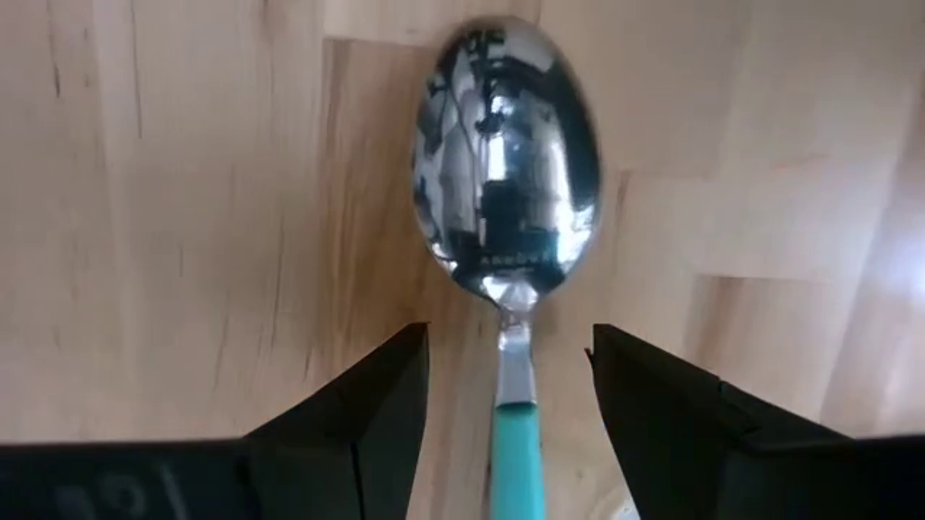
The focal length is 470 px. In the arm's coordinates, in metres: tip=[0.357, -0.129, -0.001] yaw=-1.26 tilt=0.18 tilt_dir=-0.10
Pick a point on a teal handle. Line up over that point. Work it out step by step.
Teal handle: pixel (516, 460)
Going straight down, the gripper lands at: (516, 338)
Error right in the image ≈ -0.002 m
Error up in the image ≈ -0.023 m
Image right, in the arm's axes = (cos(yaw), sin(yaw)) = (cos(-1.26), sin(-1.26)) = (0.306, -0.952)
Image up, in the arm's axes = (-sin(yaw), cos(yaw)) = (0.952, 0.306)
Move = error right * image right + error up * image up = -0.002 * (0.306, -0.952) + (-0.023) * (0.952, 0.306) = (-0.023, -0.005) m
Goal = tip + move = (0.357, -0.129) + (-0.023, -0.005) = (0.334, -0.134) m
Distance to move = sqrt((-0.023)^2 + (-0.005)^2) = 0.024 m
Lined up before moving (within 0.02 m)? 0.024 >= 0.02, so no
